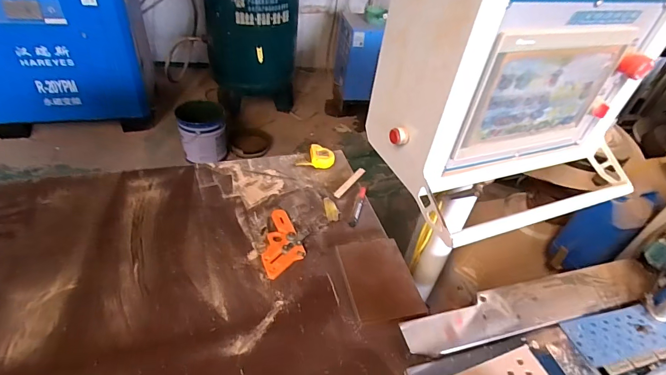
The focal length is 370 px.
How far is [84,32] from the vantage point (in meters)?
2.15

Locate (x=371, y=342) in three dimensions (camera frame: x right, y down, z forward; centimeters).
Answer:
(6.9, 28.3, 66.7)

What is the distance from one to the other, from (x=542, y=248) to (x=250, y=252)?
3.386 ft

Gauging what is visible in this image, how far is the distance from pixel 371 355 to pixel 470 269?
0.62 metres

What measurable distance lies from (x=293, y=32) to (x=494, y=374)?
2389mm

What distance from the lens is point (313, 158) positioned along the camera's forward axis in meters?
1.04

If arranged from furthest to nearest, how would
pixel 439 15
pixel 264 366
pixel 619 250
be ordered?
pixel 619 250, pixel 264 366, pixel 439 15

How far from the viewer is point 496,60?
18.29 inches

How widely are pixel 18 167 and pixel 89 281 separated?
1.88 m

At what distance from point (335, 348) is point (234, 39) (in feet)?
7.20

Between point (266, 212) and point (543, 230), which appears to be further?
point (543, 230)

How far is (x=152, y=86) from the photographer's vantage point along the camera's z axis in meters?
2.50

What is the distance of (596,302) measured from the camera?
75.7 centimetres

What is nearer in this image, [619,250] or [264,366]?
[264,366]

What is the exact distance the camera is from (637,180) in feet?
3.68

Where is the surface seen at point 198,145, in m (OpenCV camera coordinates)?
(-0.781, -0.248, 2.137)

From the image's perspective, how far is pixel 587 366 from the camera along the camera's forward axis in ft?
2.21

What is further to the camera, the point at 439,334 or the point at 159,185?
the point at 439,334

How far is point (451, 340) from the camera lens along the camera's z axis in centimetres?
110.5

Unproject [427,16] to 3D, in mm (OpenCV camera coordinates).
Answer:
(121, -220, 473)

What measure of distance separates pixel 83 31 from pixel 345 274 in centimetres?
230.5

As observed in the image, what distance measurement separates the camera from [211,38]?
2344 millimetres

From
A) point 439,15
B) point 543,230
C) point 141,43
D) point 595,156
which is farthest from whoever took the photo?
point 141,43
